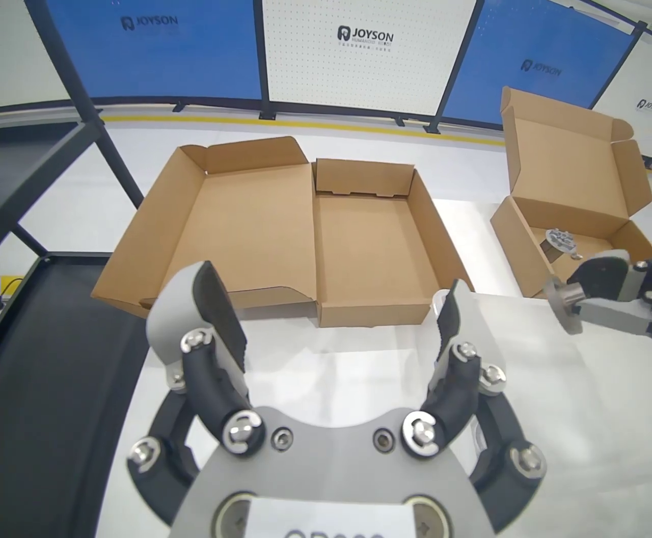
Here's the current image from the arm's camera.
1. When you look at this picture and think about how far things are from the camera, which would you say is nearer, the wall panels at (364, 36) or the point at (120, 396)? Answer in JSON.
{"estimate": "point at (120, 396)"}
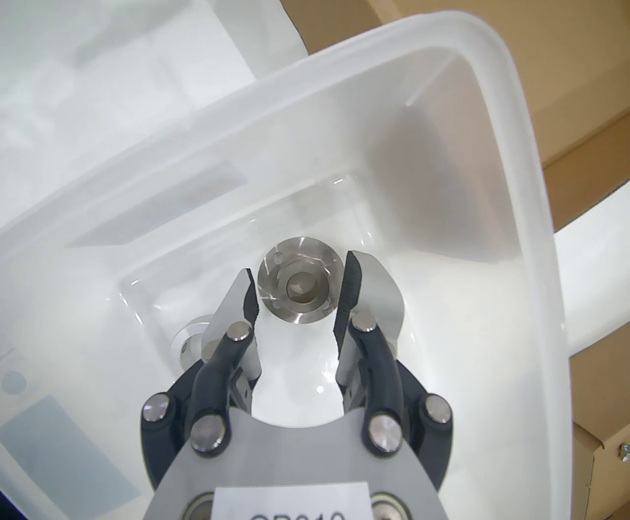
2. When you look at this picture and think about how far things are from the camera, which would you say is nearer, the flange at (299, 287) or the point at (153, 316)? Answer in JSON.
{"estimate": "flange at (299, 287)"}
